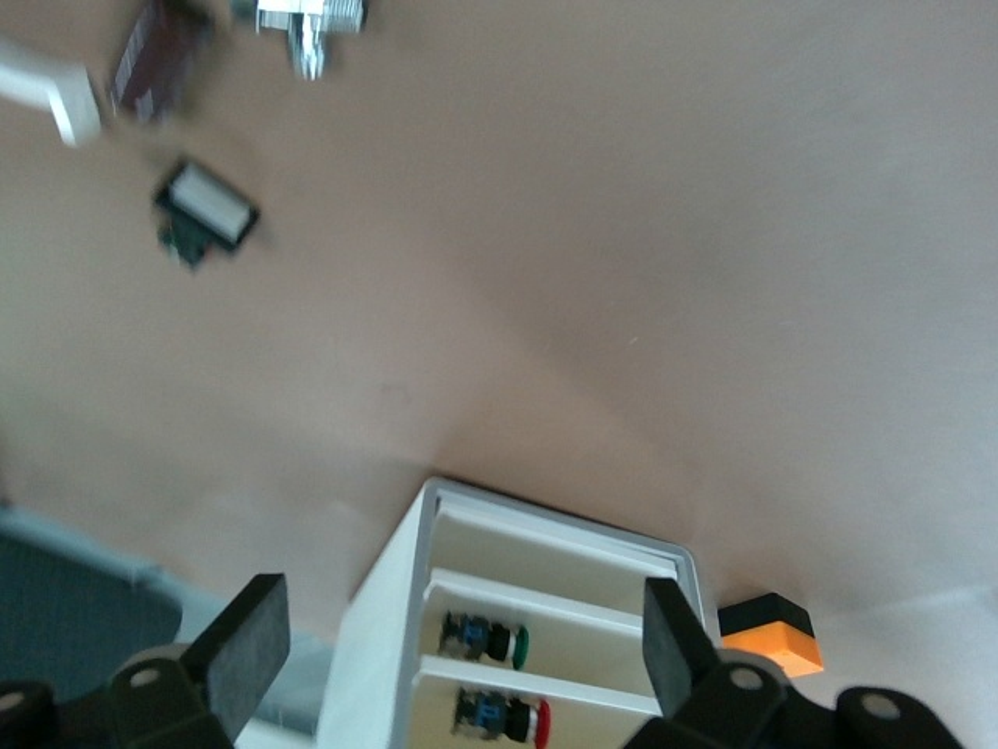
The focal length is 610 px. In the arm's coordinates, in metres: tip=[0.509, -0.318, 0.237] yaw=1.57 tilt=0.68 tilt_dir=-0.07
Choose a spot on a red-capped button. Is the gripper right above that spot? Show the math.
Red-capped button: at (502, 717)
Going straight down, the gripper lands at: (506, 191)
Gap right in the picture ≈ -0.001 m
Gap up in the picture ≈ -0.372 m
Picture right, in the arm's axes = (cos(yaw), sin(yaw)) = (cos(1.57), sin(1.57)) = (0.001, 1.000)
Picture up, in the arm's axes = (-sin(yaw), cos(yaw)) = (-1.000, 0.001)
Move = gap right · picture right + gap up · picture up = -0.001 · (0.001, 1.000) + (-0.372) · (-1.000, 0.001) = (0.372, -0.001) m
Target = tip + move = (0.509, -0.318) + (0.372, -0.001) = (0.881, -0.319) m
Length of the move = √(0.372² + (-0.001)²) = 0.372 m
Lined up (within 0.02 m)? 0.372 ≥ 0.02, so no
